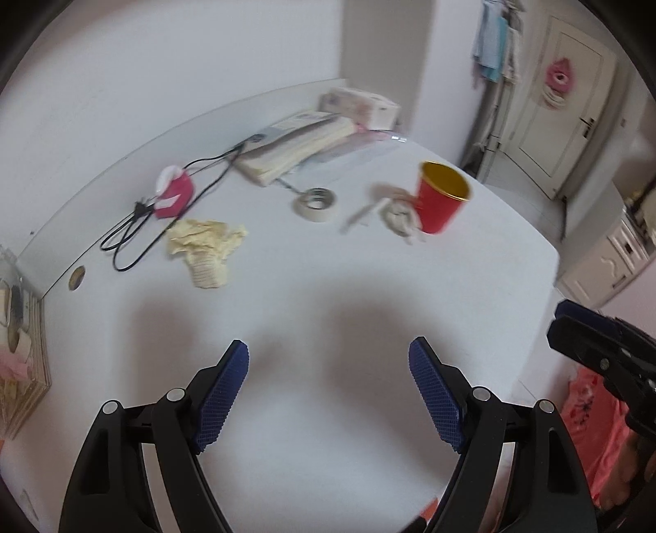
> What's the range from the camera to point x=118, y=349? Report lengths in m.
0.223
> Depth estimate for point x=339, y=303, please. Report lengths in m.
0.267
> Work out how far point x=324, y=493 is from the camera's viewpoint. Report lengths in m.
0.167
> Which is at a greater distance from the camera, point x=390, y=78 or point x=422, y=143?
point x=422, y=143
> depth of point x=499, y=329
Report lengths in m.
0.251
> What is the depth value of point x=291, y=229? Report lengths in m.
0.318
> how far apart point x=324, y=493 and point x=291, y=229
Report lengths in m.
0.301
